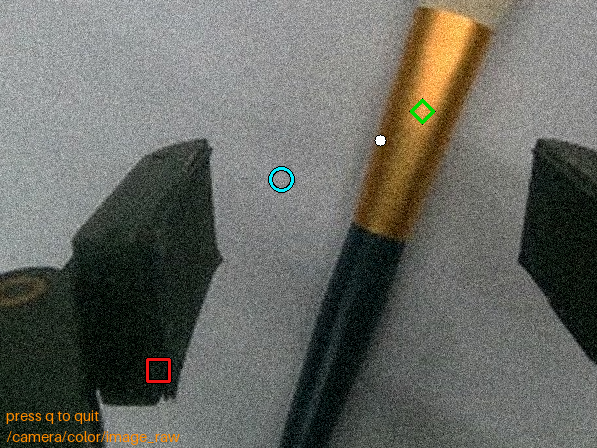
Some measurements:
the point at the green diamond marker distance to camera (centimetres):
10.8
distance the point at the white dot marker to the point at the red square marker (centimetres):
6.1
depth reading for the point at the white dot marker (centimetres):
11.3
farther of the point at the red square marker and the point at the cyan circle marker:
point at the cyan circle marker
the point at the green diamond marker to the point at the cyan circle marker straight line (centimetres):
3.5
